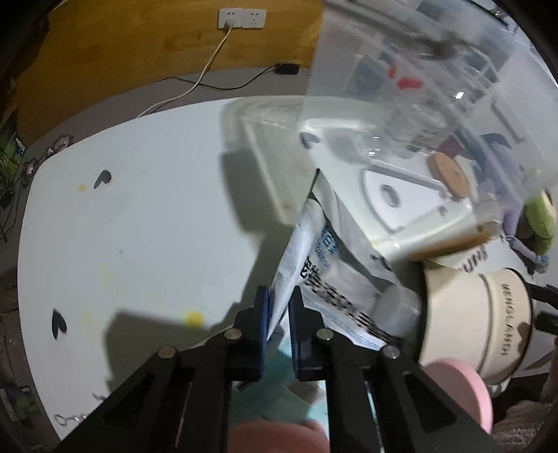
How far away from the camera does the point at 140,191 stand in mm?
180

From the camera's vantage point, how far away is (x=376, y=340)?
147 mm

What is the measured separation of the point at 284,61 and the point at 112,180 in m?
0.88

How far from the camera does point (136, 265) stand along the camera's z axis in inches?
6.11

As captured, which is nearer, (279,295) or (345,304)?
(279,295)

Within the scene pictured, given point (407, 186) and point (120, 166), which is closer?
point (120, 166)

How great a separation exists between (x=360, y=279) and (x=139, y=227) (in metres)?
0.20

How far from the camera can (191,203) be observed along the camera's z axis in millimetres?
185

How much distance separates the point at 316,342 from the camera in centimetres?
7.4

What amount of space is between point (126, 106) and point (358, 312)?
2.745 ft

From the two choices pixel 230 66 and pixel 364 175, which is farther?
pixel 230 66

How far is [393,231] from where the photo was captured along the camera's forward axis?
0.706 feet

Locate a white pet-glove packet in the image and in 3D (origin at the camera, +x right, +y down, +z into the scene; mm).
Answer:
(335, 265), at (42, 19, 151)

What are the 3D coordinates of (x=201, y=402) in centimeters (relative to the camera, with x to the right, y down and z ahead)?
(-2.1, 4.5, 4.3)

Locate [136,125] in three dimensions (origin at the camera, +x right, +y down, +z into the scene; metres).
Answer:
(-0.187, -0.151, 0.210)

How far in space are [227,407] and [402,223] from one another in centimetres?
25.0

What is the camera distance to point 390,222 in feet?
0.71

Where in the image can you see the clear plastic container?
(349, 86)

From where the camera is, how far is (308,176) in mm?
221
